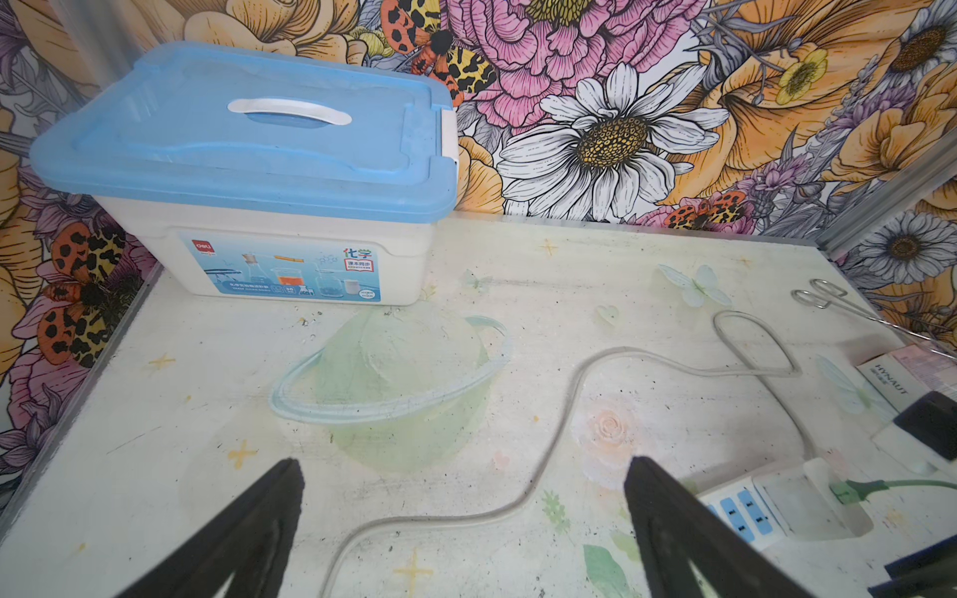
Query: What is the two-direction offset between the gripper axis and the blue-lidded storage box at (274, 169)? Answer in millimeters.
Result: 167 left, 44 up
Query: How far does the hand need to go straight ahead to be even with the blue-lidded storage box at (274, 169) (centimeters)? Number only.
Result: 24.0
